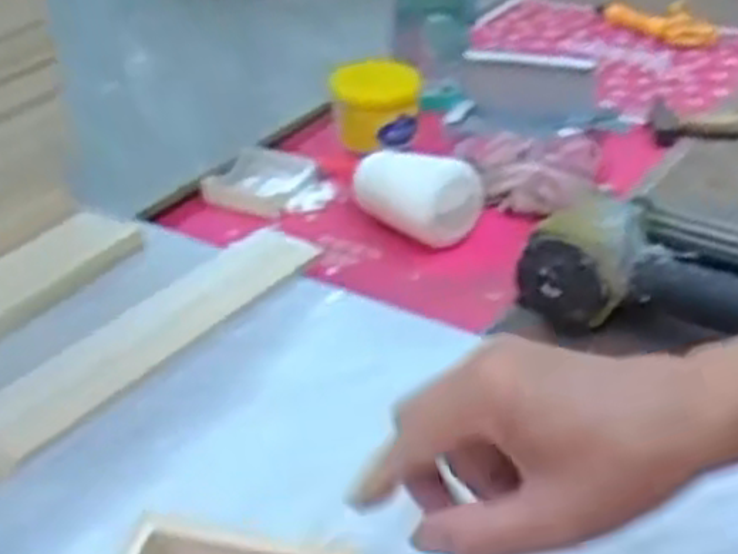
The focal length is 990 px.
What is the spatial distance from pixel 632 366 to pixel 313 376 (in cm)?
26.2

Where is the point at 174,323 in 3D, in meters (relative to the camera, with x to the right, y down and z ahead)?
(-0.130, 0.031, 0.657)

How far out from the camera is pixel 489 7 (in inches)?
46.64

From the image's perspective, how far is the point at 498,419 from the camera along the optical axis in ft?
1.205

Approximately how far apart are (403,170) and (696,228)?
21.4 cm

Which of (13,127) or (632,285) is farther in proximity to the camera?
(13,127)

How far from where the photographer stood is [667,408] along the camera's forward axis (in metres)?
0.365

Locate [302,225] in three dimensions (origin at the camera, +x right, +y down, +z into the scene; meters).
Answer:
(-0.054, -0.041, 0.798)

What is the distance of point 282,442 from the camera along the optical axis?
1.844 feet

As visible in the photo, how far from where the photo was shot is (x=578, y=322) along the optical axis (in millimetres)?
630

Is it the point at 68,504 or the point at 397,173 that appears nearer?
the point at 68,504

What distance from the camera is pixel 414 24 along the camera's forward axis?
101.9cm

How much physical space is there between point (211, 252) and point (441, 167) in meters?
0.181

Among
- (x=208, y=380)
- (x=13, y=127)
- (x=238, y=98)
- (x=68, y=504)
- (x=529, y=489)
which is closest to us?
(x=529, y=489)

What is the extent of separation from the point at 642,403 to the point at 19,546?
31.3cm

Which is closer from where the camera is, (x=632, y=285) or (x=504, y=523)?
(x=504, y=523)

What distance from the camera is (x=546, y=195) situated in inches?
30.45

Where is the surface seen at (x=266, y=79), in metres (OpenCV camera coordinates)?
(-0.117, -0.226, 1.138)

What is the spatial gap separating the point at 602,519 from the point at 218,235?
0.500 m

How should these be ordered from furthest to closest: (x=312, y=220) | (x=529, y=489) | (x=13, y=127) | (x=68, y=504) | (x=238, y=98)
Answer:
1. (x=238, y=98)
2. (x=312, y=220)
3. (x=13, y=127)
4. (x=68, y=504)
5. (x=529, y=489)

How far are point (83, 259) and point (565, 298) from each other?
333 millimetres

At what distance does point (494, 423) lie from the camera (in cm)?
36.8

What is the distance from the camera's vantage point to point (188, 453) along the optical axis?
0.555 meters
